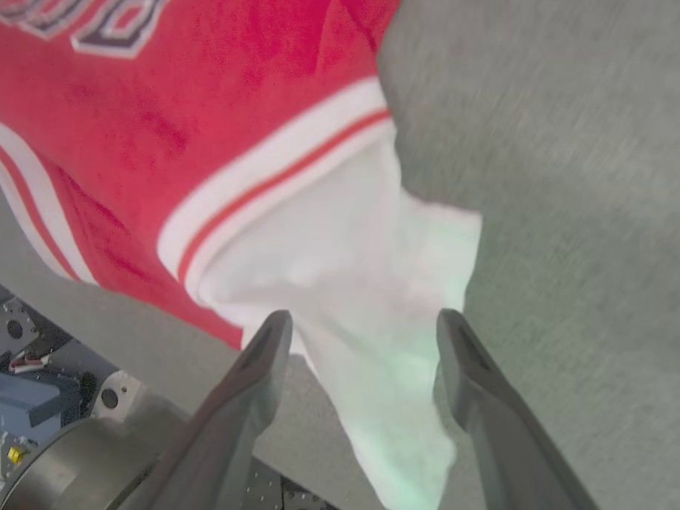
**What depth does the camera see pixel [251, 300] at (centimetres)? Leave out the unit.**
15.1

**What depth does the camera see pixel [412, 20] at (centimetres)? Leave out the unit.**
11.3

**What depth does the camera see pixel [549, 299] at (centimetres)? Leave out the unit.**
12.2

